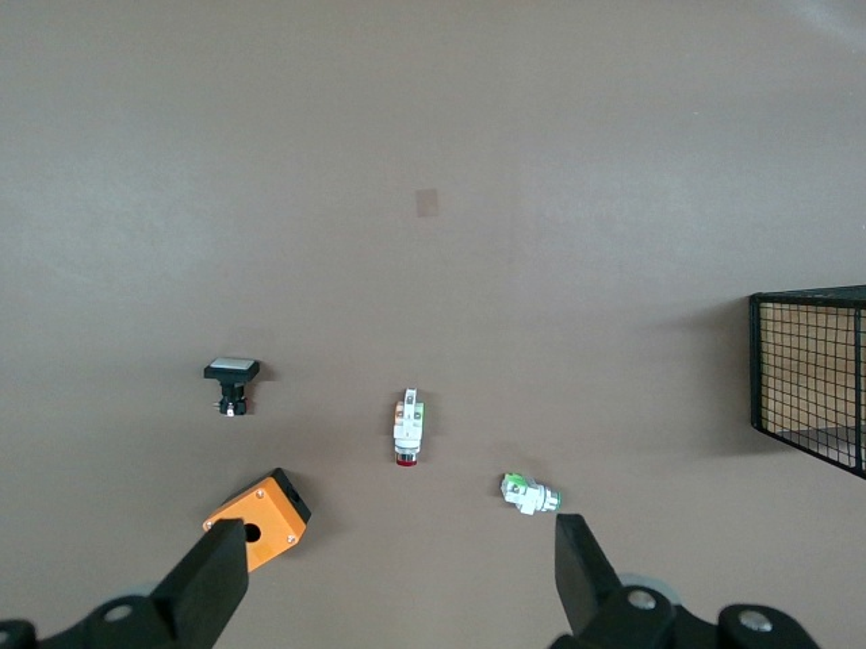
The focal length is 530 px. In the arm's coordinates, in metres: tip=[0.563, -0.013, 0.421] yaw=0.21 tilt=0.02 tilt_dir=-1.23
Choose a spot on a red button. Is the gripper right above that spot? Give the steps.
Red button: at (407, 429)
Spot straight below the gripper: (427, 344)
Offset right in the picture ≈ -0.022 m
Offset up in the picture ≈ -0.087 m
Picture right, in the arm's axes = (cos(yaw), sin(yaw)) = (cos(0.21), sin(0.21)) = (0.978, 0.208)
Picture up, in the arm's axes = (-sin(yaw), cos(yaw)) = (-0.208, 0.978)
Move = offset right × picture right + offset up × picture up = -0.022 × (0.978, 0.208) + (-0.087) × (-0.208, 0.978) = (-0.003, -0.090) m
Goal = tip + move = (0.563, -0.013) + (-0.003, -0.090) = (0.560, -0.103) m
Length of the move = √((-0.003)² + (-0.090)²) = 0.090 m
Lined up (within 0.02 m)? 0.090 ≥ 0.02, so no
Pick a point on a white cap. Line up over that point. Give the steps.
White cap: at (232, 379)
Spot straight below the gripper: (427, 344)
Offset right in the picture ≈ -0.209 m
Offset up in the picture ≈ -0.030 m
Picture right, in the arm's axes = (cos(yaw), sin(yaw)) = (cos(0.21), sin(0.21)) = (0.978, 0.208)
Picture up, in the arm's axes = (-sin(yaw), cos(yaw)) = (-0.208, 0.978)
Move = offset right × picture right + offset up × picture up = -0.209 × (0.978, 0.208) + (-0.030) × (-0.208, 0.978) = (-0.198, -0.073) m
Goal = tip + move = (0.563, -0.013) + (-0.198, -0.073) = (0.365, -0.086) m
Length of the move = √((-0.198)² + (-0.073)²) = 0.211 m
Lined up to begin with (within 0.02 m)? 0.211 ≥ 0.02, so no
